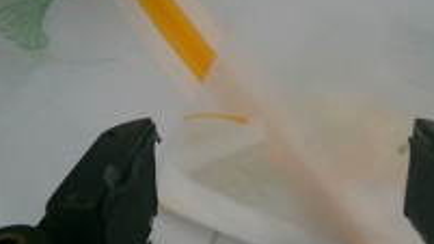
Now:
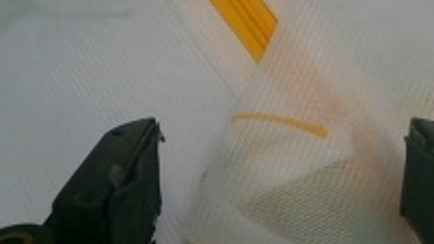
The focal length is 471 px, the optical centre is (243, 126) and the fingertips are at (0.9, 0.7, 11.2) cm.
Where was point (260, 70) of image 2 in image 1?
[203, 86]
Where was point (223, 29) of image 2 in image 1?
[179, 62]
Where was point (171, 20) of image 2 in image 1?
[145, 60]
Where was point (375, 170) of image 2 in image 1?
[281, 149]
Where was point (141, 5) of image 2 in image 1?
[124, 51]
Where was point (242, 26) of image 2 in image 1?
[192, 61]
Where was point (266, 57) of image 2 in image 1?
[207, 78]
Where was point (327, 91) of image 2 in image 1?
[249, 98]
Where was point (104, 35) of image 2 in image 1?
[99, 74]
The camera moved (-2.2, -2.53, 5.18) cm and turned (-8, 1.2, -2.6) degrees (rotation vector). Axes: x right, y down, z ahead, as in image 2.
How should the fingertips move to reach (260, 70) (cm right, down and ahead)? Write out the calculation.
Match in image 1: (203, 86)
Lens distortion: small
Corrected for the turn = (203, 86) rotated by (8, -1.2, 2.6) degrees = (195, 16)
Shift in x = 195 - 260 = -65 px
Pixels from centre = 195 - 243 = -48 px
Depth = (focal length * move right - pixels from centre * move ahead) / shift = (471 * (-2.2) - (-48) * 5.18) / (-65) = (-1036.2 - (-248.64)) / (-65) = -787.56 / (-65) = 12.1 cm
Right of the camera = (x - centre x) * depth / focal length = (260 - 243) * 12.1 / 471 = 0.4 cm
Down from the camera = (y - centre y) * depth / focal length = (70 - 126) * 12.1 / 471 = -1.4 cm
From the fingertips = (right, down, depth) - fingertips = (0.4, -1.4, 12.1) - (0.9, 0.7, 11.2) = (-0.5, -2.1, 0.9) cm
Is that point where the fingertips would close? no
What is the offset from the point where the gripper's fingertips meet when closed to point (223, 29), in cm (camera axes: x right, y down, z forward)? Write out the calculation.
Match in image 1: (179, 62)
Lens distortion: small
Corrected for the turn = (179, 62) rotated by (8, -1.2, 2.6) degrees = (171, -10)
Shift in x = 171 - 223 = -52 px
Pixels from centre = 171 - 243 = -72 px
Depth = (focal length * move right - pixels from centre * move ahead) / shift = (471 * (-2.2) - (-72) * 5.18) / (-52) = (-1036.2 - (-372.96)) / (-52) = -663.24 / (-52) = 12.8 cm
Right of the camera = (x - centre x) * depth / focal length = (223 - 243) * 12.8 / 471 = -0.5 cm
Down from the camera = (y - centre y) * depth / focal length = (29 - 126) * 12.8 / 471 = -2.6 cm
From the fingertips = (right, down, depth) - fingertips = (-0.5, -2.6, 12.8) - (0.9, 0.7, 11.2) = (-1.4, -3.3, 1.6) cm
Is that point where the fingertips would close? no
